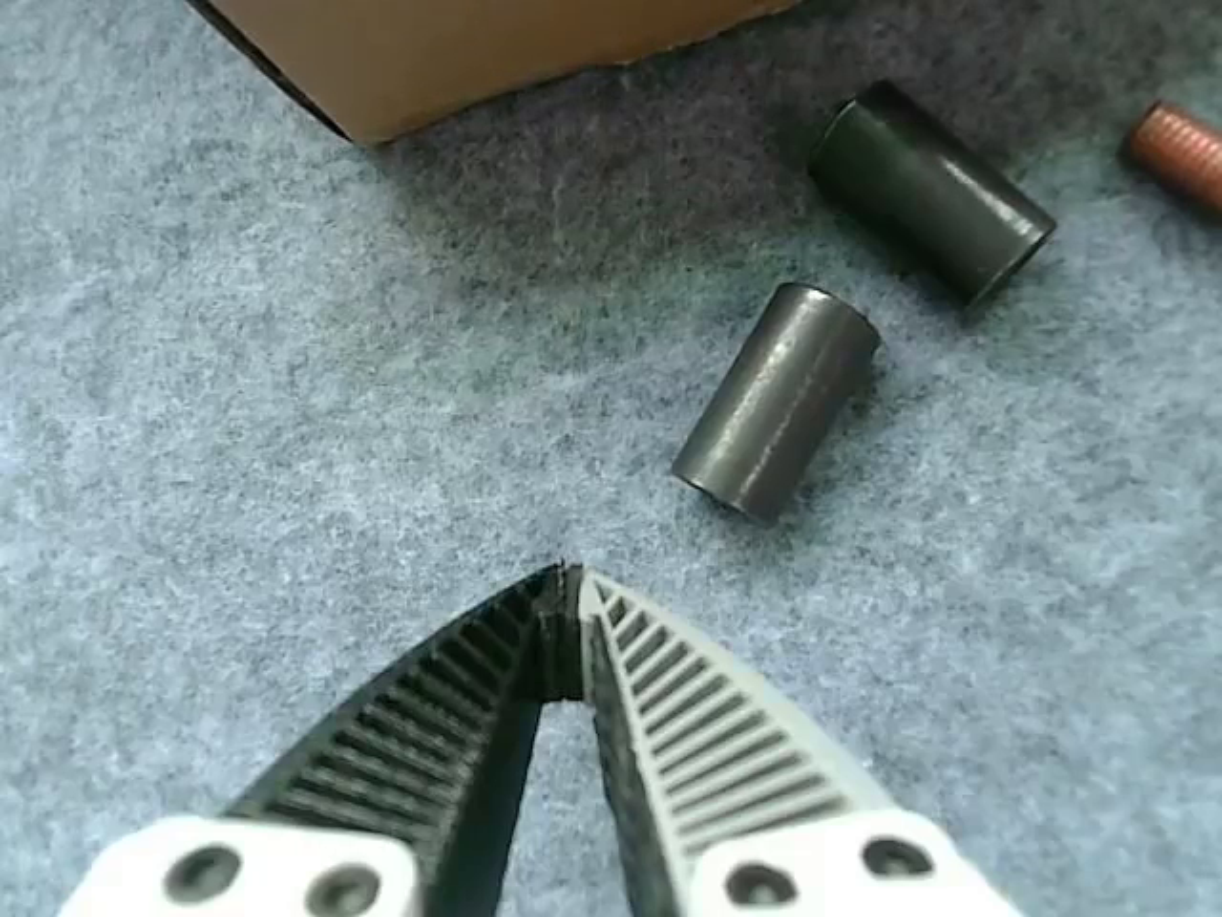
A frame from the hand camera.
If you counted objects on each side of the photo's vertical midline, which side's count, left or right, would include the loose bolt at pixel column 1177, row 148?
Right.
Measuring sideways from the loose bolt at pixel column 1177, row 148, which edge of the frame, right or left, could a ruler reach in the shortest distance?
Right.
